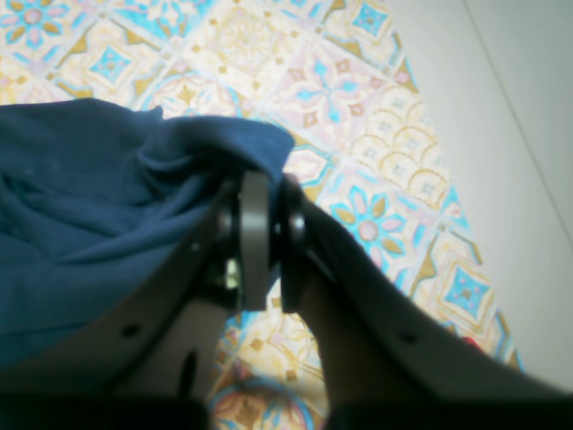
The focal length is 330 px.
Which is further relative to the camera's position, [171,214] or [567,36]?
[567,36]

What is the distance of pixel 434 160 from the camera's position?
0.290 m

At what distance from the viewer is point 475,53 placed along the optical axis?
0.323 meters

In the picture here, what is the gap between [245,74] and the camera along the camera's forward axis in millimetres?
293

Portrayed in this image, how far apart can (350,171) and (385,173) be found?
31 millimetres

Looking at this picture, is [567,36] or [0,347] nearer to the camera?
[0,347]

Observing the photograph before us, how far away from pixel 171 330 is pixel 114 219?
0.185 meters

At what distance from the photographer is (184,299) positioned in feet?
0.215

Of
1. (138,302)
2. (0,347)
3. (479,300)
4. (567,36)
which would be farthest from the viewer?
(567,36)

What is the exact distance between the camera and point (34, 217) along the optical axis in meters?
0.209

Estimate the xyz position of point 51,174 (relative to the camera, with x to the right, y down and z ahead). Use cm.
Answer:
(-16.7, -2.9, 22.1)

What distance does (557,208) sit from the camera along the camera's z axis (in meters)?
0.293

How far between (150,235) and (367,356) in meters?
0.183

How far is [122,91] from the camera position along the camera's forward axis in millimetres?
277

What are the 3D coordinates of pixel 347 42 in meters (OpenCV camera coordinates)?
(0.056, -0.162, 0.311)

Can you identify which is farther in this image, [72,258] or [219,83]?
[219,83]

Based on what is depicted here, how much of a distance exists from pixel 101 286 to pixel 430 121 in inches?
11.63

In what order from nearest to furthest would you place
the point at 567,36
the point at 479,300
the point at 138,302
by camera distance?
the point at 138,302 → the point at 479,300 → the point at 567,36

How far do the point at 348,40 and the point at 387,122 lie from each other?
8.9cm

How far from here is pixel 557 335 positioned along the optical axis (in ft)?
0.872

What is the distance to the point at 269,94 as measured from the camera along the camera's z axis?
11.46 inches

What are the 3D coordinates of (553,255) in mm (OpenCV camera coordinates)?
(220, 34, 282)

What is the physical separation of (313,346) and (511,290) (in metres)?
0.166
